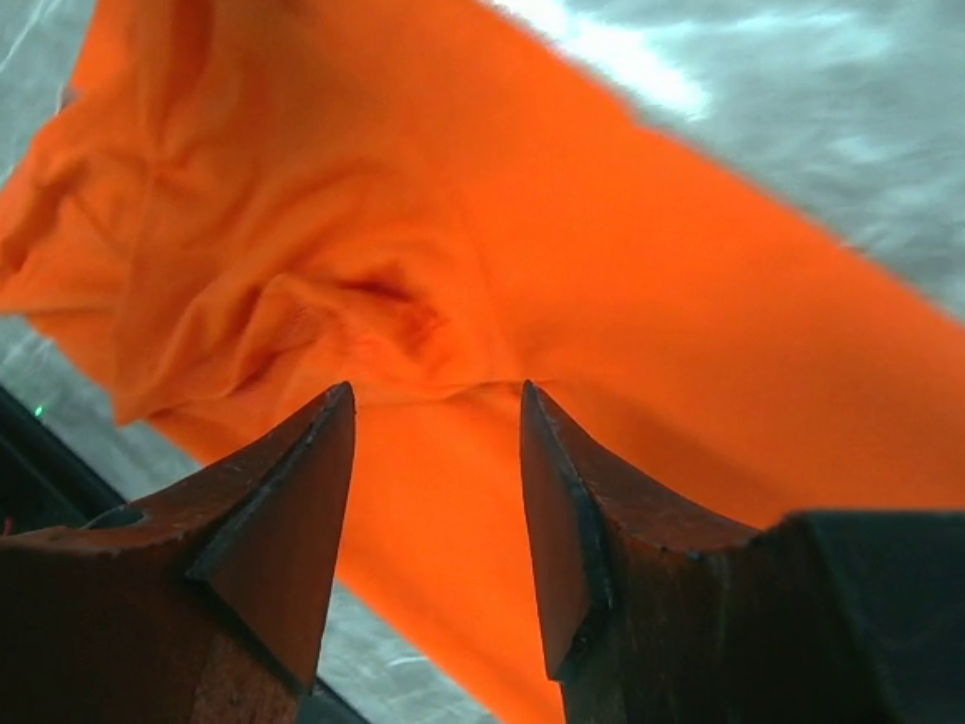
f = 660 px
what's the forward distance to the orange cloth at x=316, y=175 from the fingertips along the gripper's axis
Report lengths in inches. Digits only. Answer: 3.8
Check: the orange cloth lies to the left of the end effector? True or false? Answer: true
